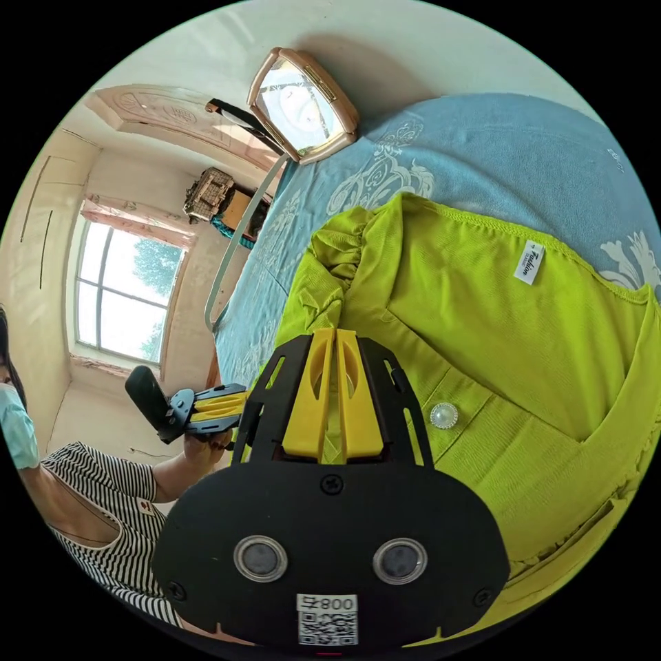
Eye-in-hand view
[request] Guess how far the point at x=405, y=222 is from the lens. Answer in a sentence.
[reply] The camera is 15.8 cm from the point at x=405, y=222.
[request] I want to know how far the point at x=479, y=270 is from the camera. Answer in a sentence.
[reply] The camera is 11.0 cm from the point at x=479, y=270.
[request] The point at x=194, y=310 — depth? Tell me briefly.
[reply] Close to 228.8 cm.
[request] Tell which is farther away: the point at x=233, y=217 or the point at x=223, y=367. Answer in a sentence.
[reply] The point at x=233, y=217 lies farther out.
[request] Which is farther from the spot the photo was taken from, the point at x=264, y=239 or the point at x=437, y=408? Answer in a sentence.
[reply] It would be the point at x=264, y=239.
